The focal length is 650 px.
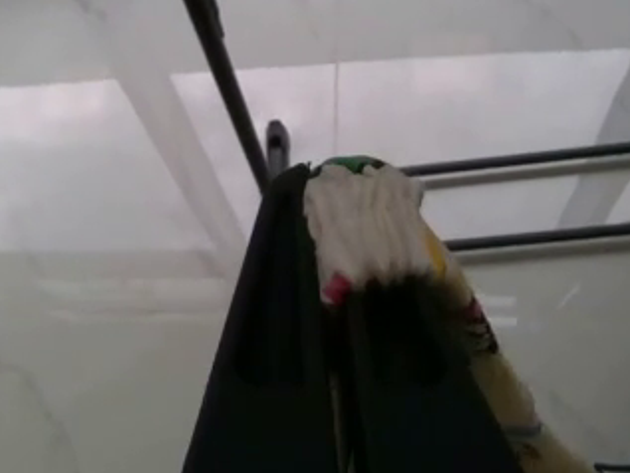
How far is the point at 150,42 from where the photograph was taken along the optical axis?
1242 mm

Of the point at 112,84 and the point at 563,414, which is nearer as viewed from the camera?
the point at 563,414

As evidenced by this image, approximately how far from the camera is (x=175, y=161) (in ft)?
3.680

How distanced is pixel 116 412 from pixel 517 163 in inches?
28.39

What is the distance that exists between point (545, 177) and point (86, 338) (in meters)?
0.764

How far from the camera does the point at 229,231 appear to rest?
1056 mm

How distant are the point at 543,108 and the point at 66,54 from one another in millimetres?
904

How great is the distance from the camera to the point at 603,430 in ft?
2.909

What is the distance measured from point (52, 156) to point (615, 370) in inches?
38.32

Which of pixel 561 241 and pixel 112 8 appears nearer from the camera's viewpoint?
pixel 561 241

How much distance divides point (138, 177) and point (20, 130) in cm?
27.7

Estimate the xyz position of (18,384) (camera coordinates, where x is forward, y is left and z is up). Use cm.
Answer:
(97.6, 45.8, -22.9)

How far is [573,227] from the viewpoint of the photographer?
39.70 inches

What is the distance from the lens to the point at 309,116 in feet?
3.734

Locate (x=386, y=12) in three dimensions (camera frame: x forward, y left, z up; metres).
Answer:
(1.216, -0.133, 0.424)

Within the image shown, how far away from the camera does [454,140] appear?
1.091 m

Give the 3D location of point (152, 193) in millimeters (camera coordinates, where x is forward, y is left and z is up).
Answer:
(1100, 283, 75)

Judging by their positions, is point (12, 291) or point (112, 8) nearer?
point (12, 291)

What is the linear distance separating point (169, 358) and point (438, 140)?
559mm

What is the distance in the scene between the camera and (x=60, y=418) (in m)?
0.949

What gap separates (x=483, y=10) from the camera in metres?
1.194
